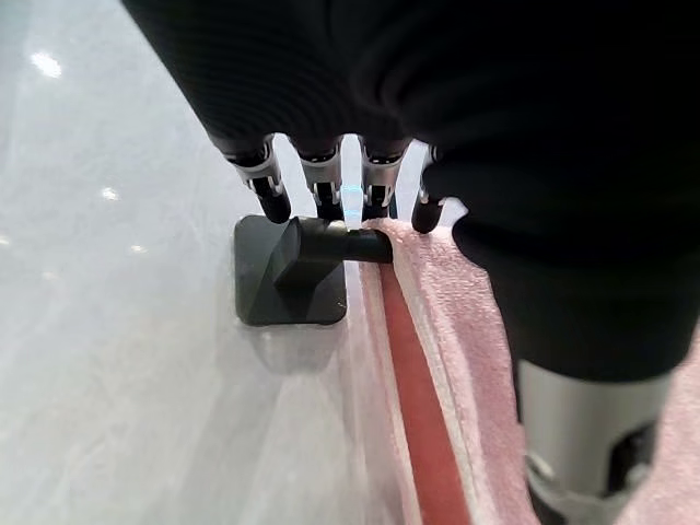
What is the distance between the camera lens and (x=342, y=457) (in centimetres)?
23.1

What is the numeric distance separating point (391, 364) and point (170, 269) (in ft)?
0.495

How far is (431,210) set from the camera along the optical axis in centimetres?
16.6

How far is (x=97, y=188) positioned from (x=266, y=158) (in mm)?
160

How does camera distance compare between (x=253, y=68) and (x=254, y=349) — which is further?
(x=254, y=349)

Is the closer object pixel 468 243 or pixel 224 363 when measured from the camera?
pixel 468 243

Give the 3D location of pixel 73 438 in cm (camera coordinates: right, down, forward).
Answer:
(-15.2, 8.3, 18.2)

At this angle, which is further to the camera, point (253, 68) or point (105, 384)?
point (105, 384)

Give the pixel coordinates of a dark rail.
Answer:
(354, 243)

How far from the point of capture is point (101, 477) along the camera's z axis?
0.599 ft

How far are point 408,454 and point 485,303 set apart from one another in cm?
9.2

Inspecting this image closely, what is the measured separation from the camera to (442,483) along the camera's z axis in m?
0.176

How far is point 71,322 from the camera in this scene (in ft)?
0.634

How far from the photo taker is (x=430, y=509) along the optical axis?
7.04 inches

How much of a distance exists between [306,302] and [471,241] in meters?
0.183

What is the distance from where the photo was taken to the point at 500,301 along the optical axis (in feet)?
0.221

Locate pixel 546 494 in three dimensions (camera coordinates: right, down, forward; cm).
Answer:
(4.3, 4.8, 7.8)

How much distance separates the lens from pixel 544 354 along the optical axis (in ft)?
0.204
